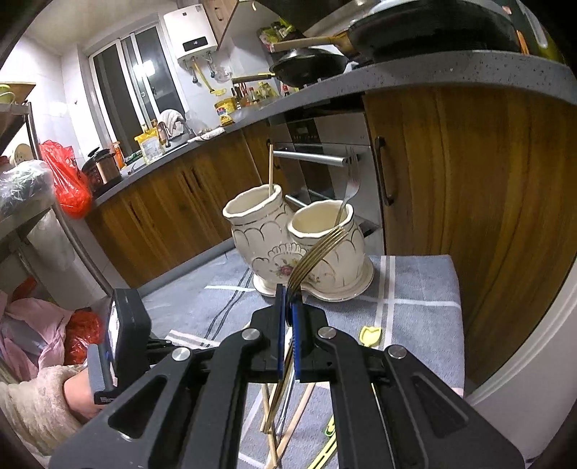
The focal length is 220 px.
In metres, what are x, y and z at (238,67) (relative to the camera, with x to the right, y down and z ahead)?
(-0.370, -1.338, 1.348)

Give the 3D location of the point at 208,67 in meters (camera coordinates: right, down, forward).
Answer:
(-0.644, -1.408, 1.361)

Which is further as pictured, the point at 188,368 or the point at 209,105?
the point at 209,105

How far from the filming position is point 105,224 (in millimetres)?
1077

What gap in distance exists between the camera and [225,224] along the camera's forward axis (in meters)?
1.452

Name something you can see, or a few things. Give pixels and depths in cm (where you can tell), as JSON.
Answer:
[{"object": "silver fork", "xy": [352, 184]}, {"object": "gold fork", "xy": [317, 253], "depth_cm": 11.9}]

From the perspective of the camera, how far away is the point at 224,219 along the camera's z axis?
4.712 ft

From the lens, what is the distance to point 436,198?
1.056 ft

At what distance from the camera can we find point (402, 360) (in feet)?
0.204

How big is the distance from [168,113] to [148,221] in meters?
0.811

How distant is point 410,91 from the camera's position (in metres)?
0.253

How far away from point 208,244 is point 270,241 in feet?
4.234

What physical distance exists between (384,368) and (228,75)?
2.049 m

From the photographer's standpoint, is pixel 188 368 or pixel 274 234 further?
pixel 274 234

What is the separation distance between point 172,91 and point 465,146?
210.8 centimetres

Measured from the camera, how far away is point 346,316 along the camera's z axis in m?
0.268

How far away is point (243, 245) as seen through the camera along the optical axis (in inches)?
10.93

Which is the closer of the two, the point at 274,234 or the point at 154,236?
the point at 274,234
